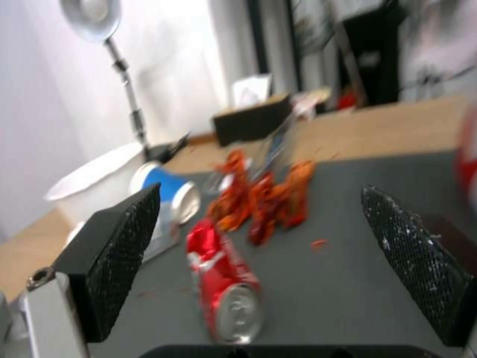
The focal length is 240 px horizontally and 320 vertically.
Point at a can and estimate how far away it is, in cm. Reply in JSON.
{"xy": [226, 284], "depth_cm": 25.1}
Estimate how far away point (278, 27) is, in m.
1.181
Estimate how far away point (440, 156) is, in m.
0.396
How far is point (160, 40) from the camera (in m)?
0.855
